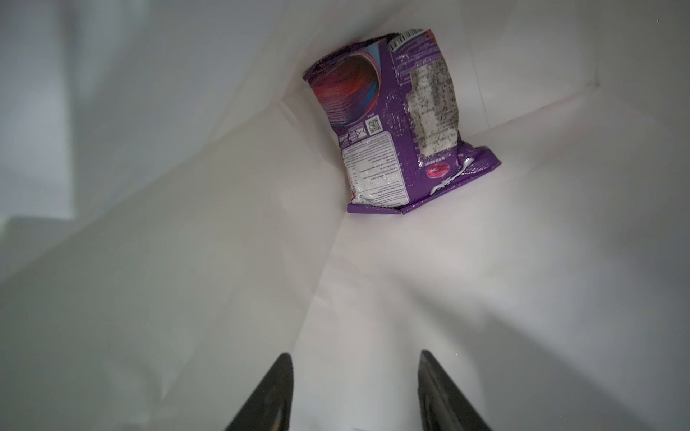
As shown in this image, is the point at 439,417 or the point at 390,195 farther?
the point at 390,195

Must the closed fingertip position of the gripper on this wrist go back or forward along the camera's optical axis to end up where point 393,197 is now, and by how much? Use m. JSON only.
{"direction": "forward", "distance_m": 0.169}

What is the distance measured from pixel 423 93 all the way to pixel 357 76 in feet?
0.204

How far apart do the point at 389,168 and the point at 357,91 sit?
2.96 inches

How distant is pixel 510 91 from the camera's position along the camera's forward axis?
0.255 m

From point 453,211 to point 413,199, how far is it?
0.041m

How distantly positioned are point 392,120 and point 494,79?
0.416ft

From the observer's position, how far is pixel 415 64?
214 millimetres

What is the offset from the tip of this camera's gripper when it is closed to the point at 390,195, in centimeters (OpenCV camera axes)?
(4.5, -8.1, 16.9)

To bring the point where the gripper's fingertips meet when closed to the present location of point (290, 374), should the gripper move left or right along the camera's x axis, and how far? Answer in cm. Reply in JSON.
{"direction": "left", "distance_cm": 2.1}

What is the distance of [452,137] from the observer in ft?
0.745

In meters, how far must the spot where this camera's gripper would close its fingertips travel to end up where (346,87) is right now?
0.218

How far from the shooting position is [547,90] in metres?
0.246

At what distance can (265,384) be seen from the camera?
77 mm

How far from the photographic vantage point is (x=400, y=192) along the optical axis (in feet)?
0.850

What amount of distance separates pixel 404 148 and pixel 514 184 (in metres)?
0.107

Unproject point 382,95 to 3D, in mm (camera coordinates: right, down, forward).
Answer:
(29, -112, 222)

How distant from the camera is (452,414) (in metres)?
0.064

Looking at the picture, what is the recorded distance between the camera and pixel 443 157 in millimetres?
233

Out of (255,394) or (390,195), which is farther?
(390,195)

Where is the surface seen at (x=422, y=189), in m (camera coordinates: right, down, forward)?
(0.074, -0.035, 0.253)

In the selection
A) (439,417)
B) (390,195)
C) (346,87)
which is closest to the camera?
(439,417)

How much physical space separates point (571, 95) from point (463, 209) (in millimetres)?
149

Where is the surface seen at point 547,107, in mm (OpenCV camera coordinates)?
(200, -113, 247)

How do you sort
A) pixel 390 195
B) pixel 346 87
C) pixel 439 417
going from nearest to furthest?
pixel 439 417 → pixel 346 87 → pixel 390 195

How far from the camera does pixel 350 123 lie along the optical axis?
9.55 inches
